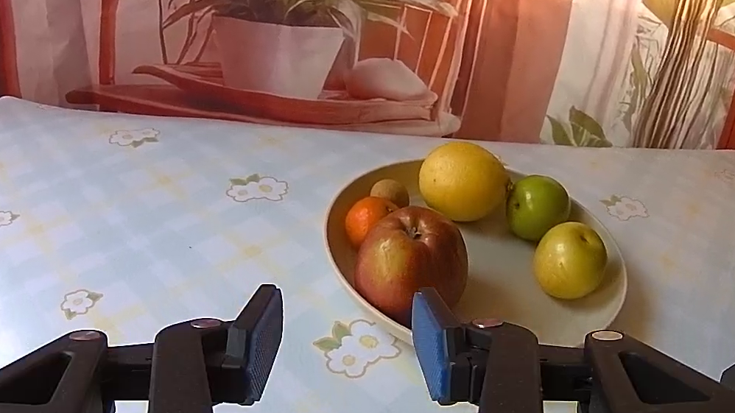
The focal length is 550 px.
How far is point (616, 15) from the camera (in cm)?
57.4
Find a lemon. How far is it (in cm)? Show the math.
Location: (463, 179)
Edge pixels: (426, 158), (500, 203)
Span in the image = sqrt((500 - 426)^2 + (203 - 158)^2) = 87 px
Actual span ≈ 5.9 cm
Depth = focal length * actual span / span in the image = 550 * 5.9 / 87 = 37.3 cm
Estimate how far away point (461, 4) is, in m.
0.560
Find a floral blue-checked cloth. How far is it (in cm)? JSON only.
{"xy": [50, 223], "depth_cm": 34.3}
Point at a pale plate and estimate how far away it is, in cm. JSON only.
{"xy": [500, 289], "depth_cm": 32.7}
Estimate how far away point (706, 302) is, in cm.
32.6
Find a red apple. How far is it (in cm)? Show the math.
Location: (414, 249)
Edge pixels: (383, 311), (445, 218)
Span in the image = sqrt((445 - 383)^2 + (311 - 218)^2) = 112 px
Actual span ≈ 5.9 cm
Depth = focal length * actual span / span in the image = 550 * 5.9 / 112 = 29.0 cm
